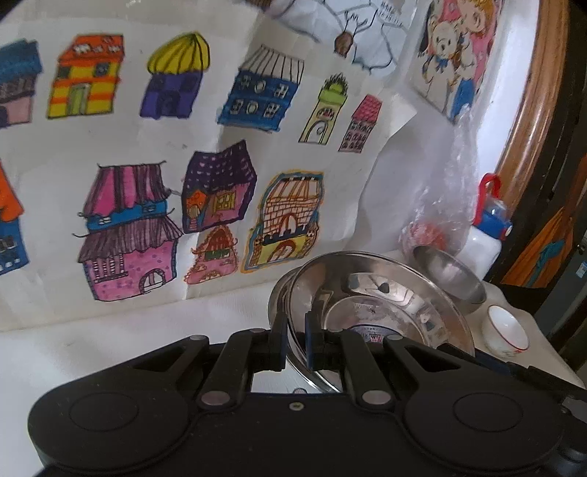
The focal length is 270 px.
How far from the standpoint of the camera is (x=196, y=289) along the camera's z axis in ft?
0.76

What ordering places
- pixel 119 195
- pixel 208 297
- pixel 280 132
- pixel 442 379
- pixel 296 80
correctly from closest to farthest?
pixel 442 379, pixel 119 195, pixel 296 80, pixel 280 132, pixel 208 297

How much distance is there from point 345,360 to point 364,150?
0.24 m

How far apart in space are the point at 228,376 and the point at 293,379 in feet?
0.47

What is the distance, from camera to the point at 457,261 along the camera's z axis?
37.1 cm

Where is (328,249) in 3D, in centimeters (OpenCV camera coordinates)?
(3.7, -0.4, 31.4)

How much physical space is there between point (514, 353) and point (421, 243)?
0.22 m

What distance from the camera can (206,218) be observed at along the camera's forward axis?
7.82 inches

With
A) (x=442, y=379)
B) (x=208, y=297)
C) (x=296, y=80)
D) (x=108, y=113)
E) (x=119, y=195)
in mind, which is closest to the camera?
(x=442, y=379)

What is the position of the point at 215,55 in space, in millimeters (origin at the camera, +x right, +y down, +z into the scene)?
(-48, -118, 128)

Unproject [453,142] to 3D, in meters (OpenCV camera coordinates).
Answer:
(0.239, -0.168, 0.344)

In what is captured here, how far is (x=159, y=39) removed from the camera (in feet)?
0.34

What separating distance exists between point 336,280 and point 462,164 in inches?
10.66

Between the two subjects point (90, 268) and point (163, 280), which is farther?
point (163, 280)

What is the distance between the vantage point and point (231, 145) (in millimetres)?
177

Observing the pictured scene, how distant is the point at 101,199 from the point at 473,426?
0.20 meters

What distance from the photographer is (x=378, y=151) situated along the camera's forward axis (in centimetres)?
28.3

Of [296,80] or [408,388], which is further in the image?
[296,80]

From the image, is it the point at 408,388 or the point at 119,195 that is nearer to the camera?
the point at 408,388

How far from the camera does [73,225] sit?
0.436 feet

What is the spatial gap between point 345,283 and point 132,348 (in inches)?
7.19

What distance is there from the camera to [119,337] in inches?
6.71

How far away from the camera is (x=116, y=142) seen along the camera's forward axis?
12.5 centimetres
